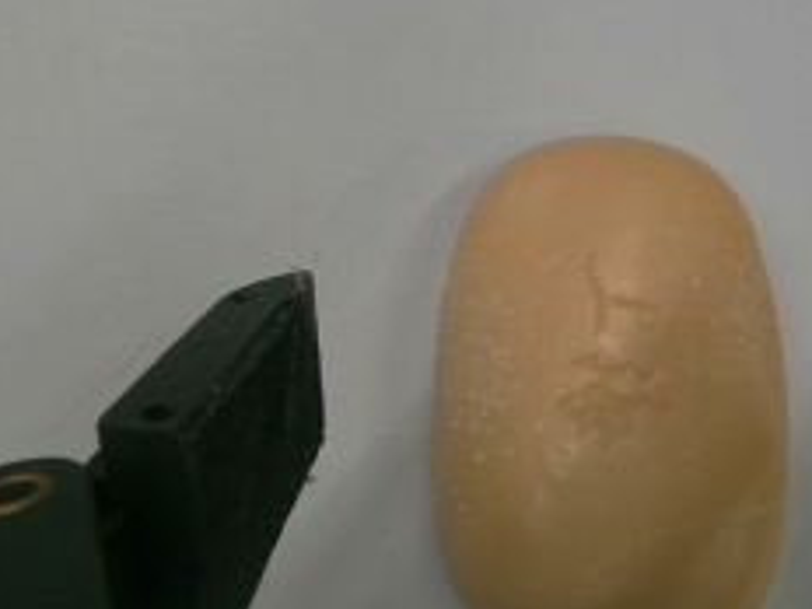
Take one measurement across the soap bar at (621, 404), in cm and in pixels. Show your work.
True size ≈ 5.6 cm
Edges: (435, 404), (782, 404)
Apparent size = 782 − 435 = 347 px
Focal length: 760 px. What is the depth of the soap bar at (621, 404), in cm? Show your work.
Depth = focal length × true size ÷ apparent size = 760 × 5.6 ÷ 347 = 12.3 cm
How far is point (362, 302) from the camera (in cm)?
15.1
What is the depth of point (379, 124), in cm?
16.8
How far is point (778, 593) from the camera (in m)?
0.130
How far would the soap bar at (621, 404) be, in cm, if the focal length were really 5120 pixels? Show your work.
Depth = focal length × true size ÷ apparent size = 5120 × 5.6 ÷ 347 = 82.6 cm
